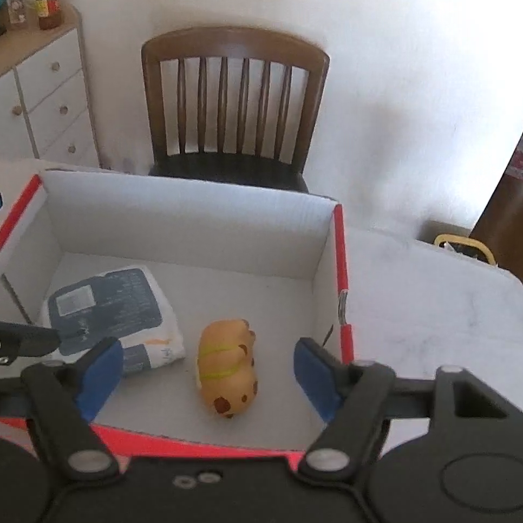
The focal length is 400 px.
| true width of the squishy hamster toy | 4.6 centimeters |
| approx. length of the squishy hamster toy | 7.9 centimeters |
